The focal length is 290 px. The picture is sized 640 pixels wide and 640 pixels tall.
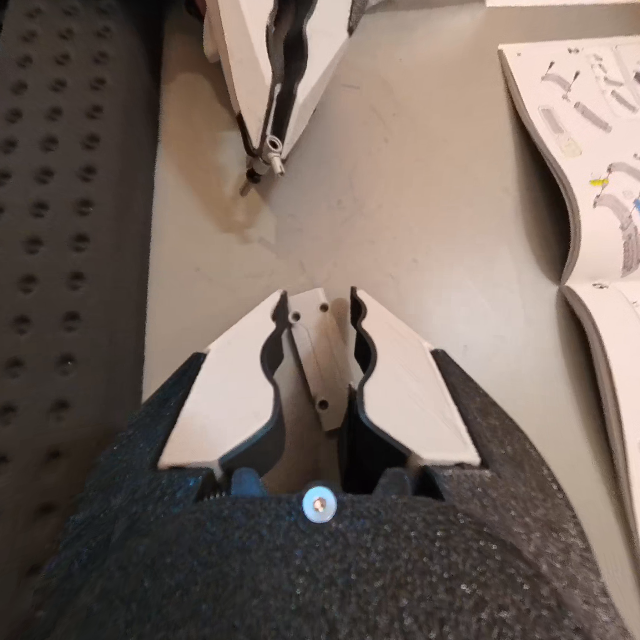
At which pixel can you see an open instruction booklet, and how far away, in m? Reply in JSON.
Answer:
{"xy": [611, 200], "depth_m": 0.148}

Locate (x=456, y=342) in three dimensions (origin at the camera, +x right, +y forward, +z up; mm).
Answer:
(75, 156, -12)

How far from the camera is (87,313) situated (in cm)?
14.6

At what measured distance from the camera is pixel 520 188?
0.580ft

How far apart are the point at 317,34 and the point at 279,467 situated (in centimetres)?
19.7

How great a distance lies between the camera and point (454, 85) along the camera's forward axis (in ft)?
0.645

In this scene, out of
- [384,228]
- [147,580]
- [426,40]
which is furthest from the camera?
[426,40]

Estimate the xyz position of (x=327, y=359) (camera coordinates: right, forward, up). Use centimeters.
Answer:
(0.4, 15.6, -2.2)

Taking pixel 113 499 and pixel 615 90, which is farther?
pixel 615 90

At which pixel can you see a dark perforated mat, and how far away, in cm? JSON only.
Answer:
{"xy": [55, 237], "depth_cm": 15.5}

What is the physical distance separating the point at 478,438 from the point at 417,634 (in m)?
0.040

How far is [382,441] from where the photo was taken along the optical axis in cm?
6.8

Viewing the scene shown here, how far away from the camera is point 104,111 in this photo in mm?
174

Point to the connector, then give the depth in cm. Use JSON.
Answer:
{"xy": [274, 160], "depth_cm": 12.6}

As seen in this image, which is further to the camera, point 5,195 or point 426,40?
point 426,40

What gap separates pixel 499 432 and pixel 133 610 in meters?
0.075

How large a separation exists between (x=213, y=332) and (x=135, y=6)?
0.762ft

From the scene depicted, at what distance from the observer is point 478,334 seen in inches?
6.17

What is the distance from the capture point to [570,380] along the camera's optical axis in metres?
0.149

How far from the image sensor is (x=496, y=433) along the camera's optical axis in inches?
2.64
